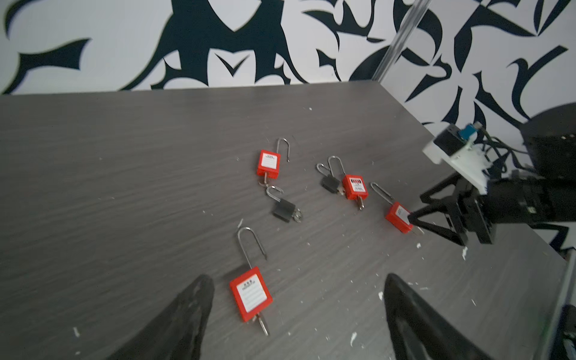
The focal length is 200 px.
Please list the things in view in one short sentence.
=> In view are several red and dark padlocks on a dark wood-grain surface, a black robotic gripper at the right, blurred dark shapes at the lower edge, and a white backdrop with black patterns.
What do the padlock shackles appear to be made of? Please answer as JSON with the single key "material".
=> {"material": "metal"}
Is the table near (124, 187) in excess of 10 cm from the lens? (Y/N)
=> Y
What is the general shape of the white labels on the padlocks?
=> Roughly rectangular.
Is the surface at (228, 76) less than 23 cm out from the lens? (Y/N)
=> N
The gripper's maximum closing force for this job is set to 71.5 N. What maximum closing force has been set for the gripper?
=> 71.5 N.
